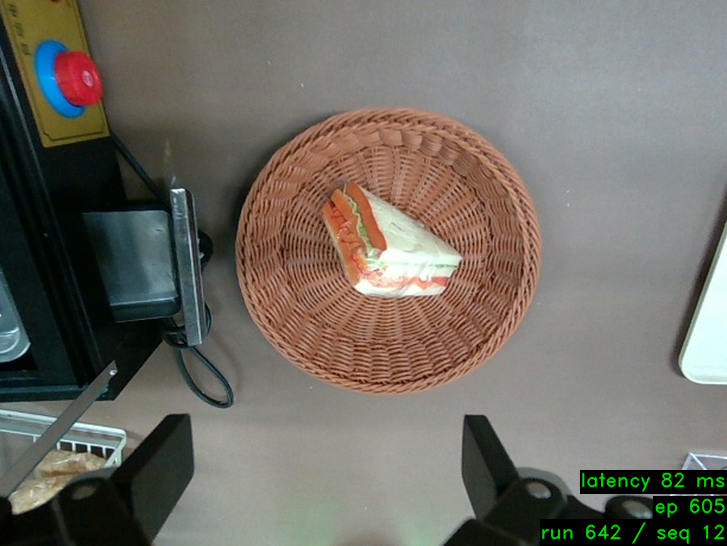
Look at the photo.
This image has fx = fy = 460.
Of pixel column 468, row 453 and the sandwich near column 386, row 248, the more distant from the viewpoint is the sandwich near column 386, row 248.
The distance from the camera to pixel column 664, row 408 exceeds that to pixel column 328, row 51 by fourteen centimetres.
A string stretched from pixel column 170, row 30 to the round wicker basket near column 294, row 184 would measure eighteen centimetres.
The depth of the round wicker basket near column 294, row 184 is forty-five centimetres.
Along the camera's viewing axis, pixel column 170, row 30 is forty-two centimetres out.
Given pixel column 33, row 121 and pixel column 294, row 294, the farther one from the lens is pixel column 294, row 294.
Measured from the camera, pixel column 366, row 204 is forty centimetres away.
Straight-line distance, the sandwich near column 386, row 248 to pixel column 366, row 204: seven centimetres.
